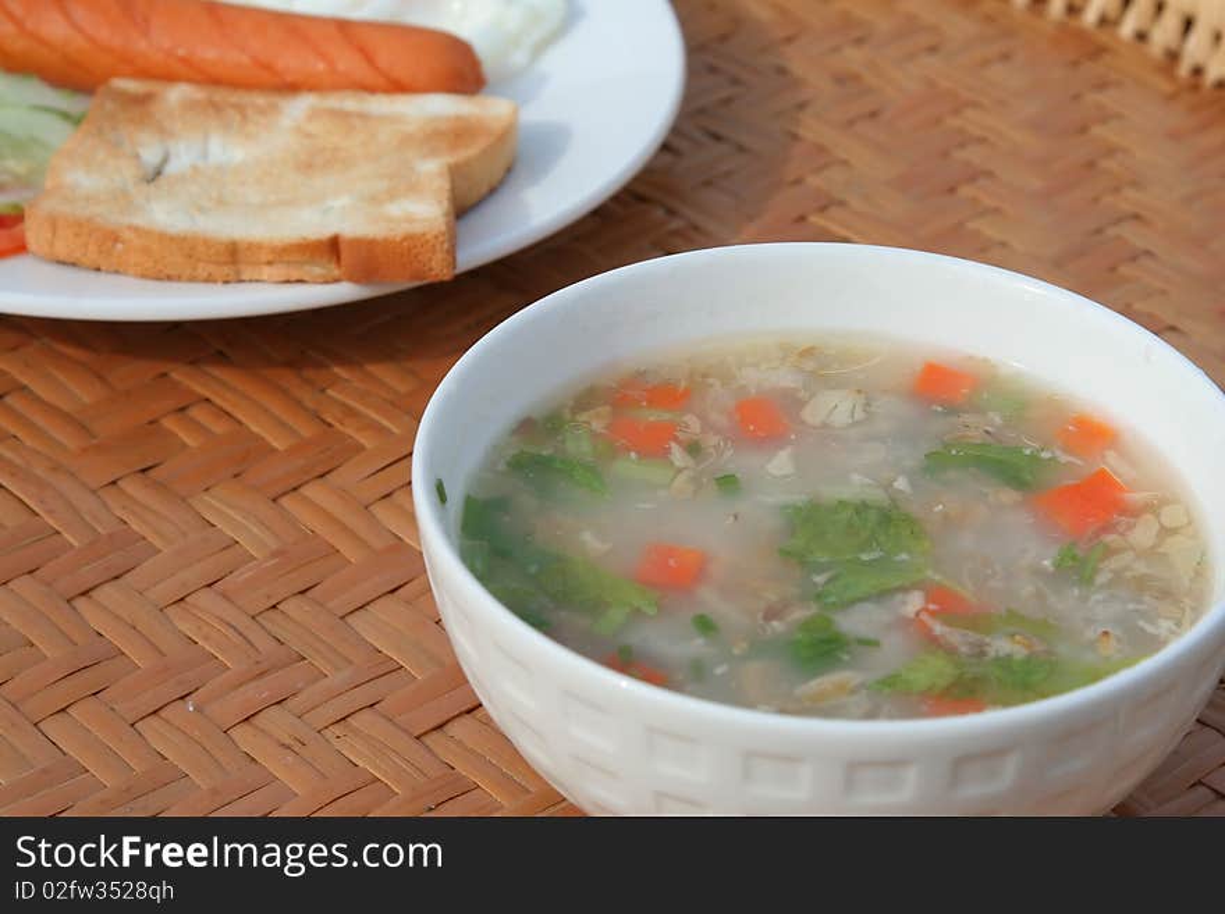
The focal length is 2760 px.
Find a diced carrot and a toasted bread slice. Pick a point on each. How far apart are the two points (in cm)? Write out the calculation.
Diced carrot: at (1083, 502), depth ≈ 44.9 cm
Toasted bread slice: at (267, 184), depth ≈ 57.6 cm
Difference in the image plane ≈ 16.2 cm
Depth difference = 57.6 - 44.9 = 12.7 cm
Total distance = √(difference in the image plane² + depth difference²) = √(16.2² + 12.7²) = 20.6 cm
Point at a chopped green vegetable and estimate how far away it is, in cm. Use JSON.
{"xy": [994, 676], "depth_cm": 41.2}
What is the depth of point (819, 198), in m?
0.613
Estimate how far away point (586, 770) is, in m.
0.409
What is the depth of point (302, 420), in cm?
54.3
